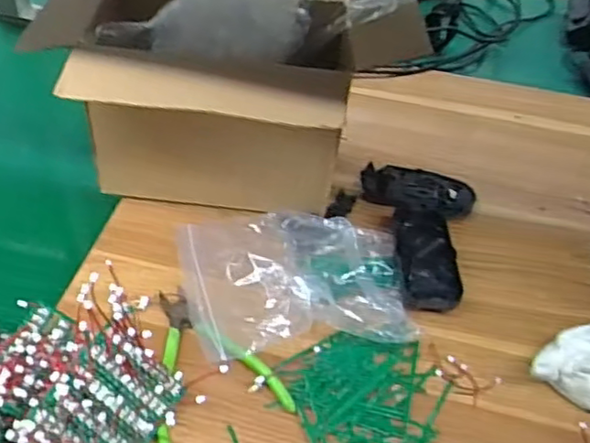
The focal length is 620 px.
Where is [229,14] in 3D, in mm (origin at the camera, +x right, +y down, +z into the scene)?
(-56, -174, 521)

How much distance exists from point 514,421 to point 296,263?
218 mm

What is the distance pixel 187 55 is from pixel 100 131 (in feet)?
0.375

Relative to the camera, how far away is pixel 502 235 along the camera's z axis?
645mm

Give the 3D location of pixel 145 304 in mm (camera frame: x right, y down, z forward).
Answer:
(-129, 72, 531)

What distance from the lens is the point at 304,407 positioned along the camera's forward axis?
0.481 metres

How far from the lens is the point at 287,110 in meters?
0.486

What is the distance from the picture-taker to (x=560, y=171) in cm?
72.9

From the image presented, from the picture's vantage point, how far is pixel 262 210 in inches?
24.44

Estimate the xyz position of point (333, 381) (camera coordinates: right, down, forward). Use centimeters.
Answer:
(3.0, 12.7, 49.9)

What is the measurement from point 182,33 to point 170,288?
0.736 ft

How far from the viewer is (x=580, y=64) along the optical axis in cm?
89.2

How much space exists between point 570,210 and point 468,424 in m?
0.263

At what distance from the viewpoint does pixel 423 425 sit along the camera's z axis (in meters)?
0.490

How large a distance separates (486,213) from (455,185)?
0.042m

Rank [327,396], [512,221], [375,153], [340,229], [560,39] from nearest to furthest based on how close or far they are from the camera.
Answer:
[327,396], [340,229], [512,221], [375,153], [560,39]

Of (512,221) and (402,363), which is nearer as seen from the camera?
(402,363)

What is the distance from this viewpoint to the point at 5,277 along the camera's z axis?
108.7cm

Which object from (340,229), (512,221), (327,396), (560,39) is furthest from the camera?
(560,39)

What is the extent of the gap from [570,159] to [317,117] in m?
0.415

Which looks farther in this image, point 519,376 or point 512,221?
point 512,221

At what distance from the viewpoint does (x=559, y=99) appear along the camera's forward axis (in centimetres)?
85.2

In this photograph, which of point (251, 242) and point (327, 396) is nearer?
point (327, 396)
